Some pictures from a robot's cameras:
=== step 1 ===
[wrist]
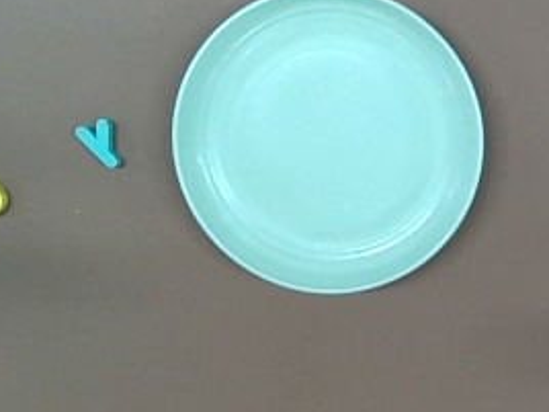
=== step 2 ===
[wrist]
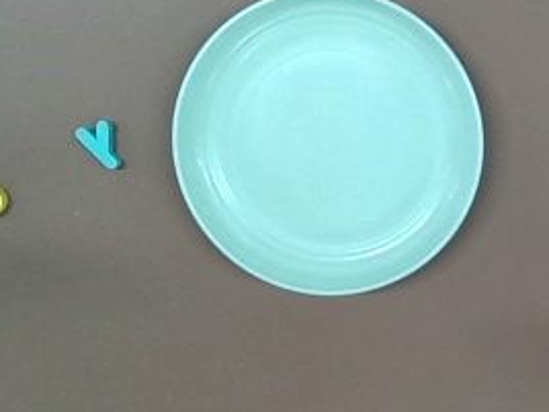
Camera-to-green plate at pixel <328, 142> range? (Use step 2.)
52.8 cm
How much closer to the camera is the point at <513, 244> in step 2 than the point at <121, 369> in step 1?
7.9 cm
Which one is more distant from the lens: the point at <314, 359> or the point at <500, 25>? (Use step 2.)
the point at <314, 359>
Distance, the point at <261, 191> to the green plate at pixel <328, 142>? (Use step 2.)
5.7 cm
